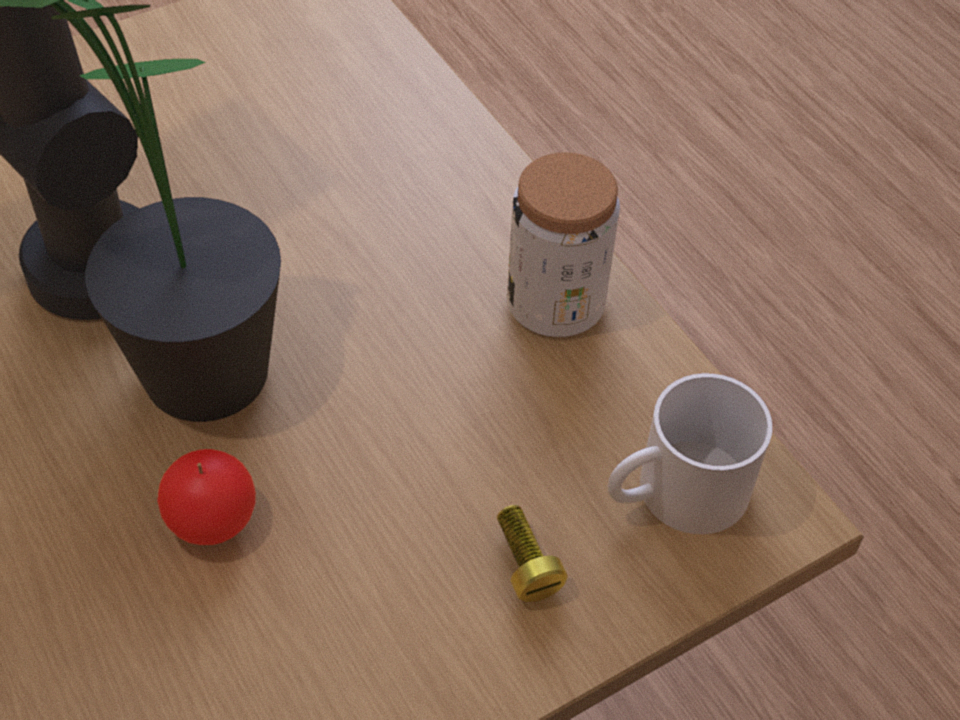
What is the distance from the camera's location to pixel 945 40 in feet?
8.431

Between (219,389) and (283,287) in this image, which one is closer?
(219,389)

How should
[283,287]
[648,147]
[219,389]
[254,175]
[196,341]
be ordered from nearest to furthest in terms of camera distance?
1. [196,341]
2. [219,389]
3. [283,287]
4. [254,175]
5. [648,147]

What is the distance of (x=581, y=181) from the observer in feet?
3.423

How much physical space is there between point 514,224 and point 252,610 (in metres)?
0.344

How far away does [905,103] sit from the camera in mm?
2460

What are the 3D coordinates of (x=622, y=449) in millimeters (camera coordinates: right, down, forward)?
(108, 68, 1060)

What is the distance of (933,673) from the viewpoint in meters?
1.790

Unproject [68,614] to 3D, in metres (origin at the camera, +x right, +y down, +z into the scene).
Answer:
(-0.284, 0.176, 0.963)

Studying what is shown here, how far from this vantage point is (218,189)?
1.217 meters

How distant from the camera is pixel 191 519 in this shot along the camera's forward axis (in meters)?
0.956

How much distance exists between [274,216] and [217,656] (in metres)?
0.411

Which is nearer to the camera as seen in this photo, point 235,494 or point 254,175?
point 235,494

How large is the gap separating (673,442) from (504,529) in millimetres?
158

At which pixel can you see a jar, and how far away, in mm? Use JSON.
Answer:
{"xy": [562, 243], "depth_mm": 1032}

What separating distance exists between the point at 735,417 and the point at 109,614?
466 mm

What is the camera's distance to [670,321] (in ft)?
3.736

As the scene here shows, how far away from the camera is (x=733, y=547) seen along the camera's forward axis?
101.0 cm
